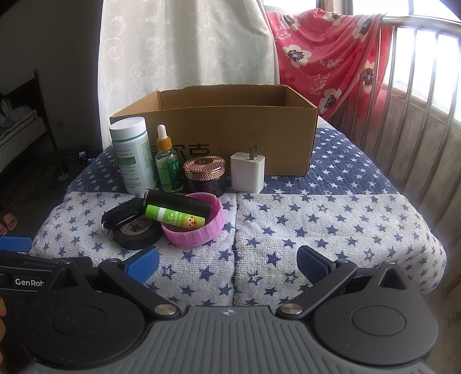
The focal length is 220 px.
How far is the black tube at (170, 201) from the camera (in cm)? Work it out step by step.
Actual span: about 7.6 cm
Opposite edges: (144, 195), (210, 212)
Apparent span = sqrt((210 - 144)^2 + (212 - 195)^2) = 68 px
Depth = focal length * actual span / apparent span = 220 * 7.6 / 68 = 24.6 cm
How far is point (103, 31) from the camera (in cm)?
31.8
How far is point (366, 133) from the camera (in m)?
1.118
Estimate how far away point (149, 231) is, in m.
0.221
